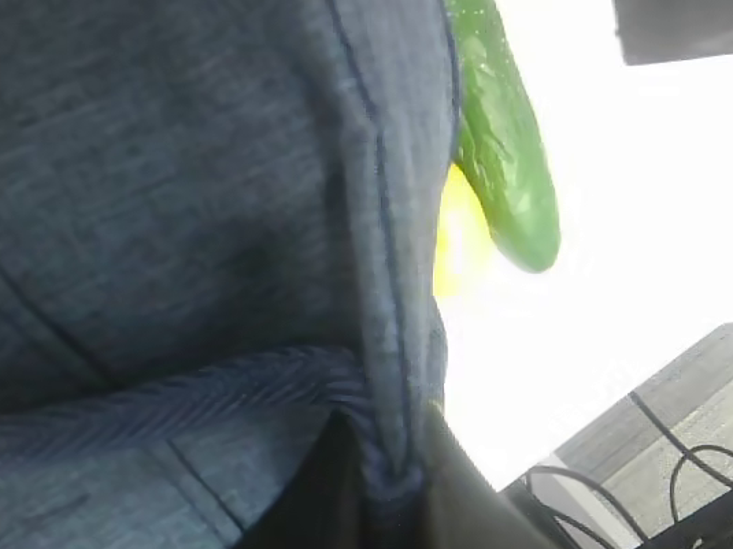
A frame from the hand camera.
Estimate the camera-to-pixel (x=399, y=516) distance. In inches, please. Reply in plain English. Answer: Close to 3.6 in.
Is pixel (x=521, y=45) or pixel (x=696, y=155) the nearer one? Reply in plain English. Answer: Pixel (x=521, y=45), it seems.
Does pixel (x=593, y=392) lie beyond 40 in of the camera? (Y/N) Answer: N
